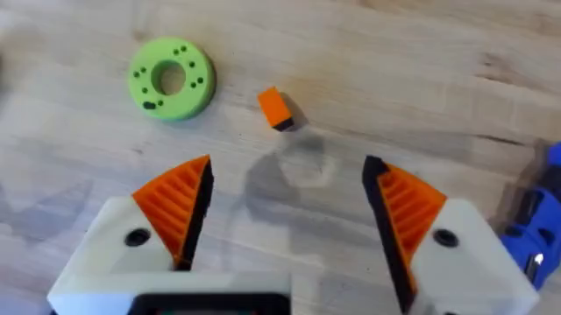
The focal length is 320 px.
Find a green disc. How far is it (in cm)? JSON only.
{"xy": [166, 52], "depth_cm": 33.6}
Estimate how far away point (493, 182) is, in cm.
33.4
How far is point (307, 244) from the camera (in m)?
0.347
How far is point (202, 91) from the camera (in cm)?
33.2
